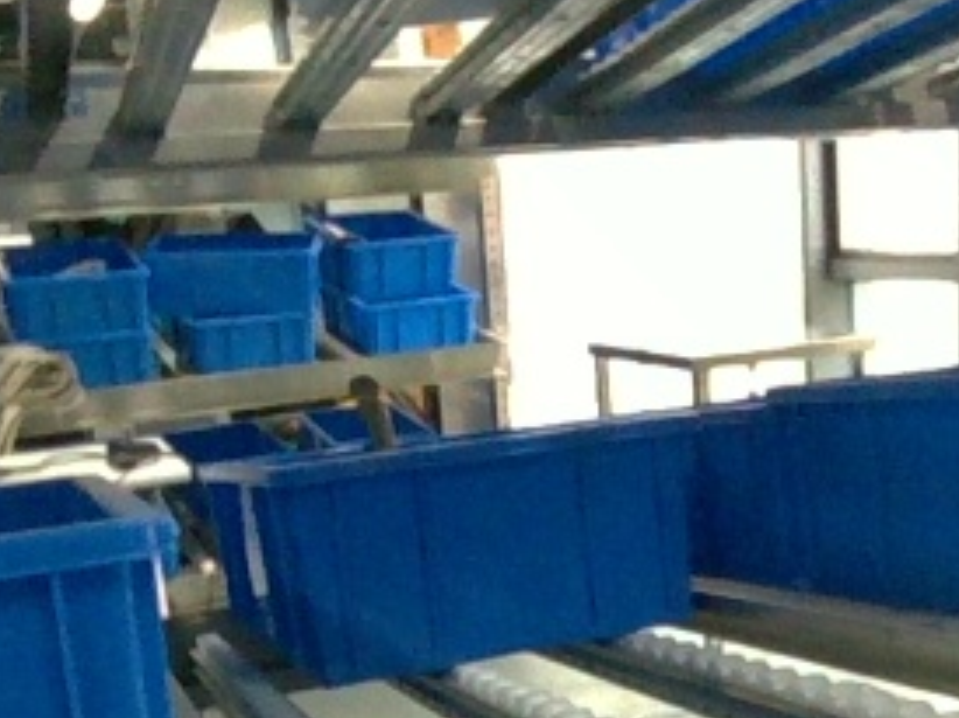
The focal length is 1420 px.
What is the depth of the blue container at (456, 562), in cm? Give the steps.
Actual size ≈ 16.7 cm
Edges: (444, 444), (467, 660)
Apparent size = √((467 - 444)² + (660 - 444)²) = 217 px
Distance from the camera = focal length · actual size / apparent size = 1420 · 16.7 / 217 = 109.3 cm
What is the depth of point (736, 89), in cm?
144.3
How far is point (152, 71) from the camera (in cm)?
109.6
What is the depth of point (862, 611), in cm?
102.1
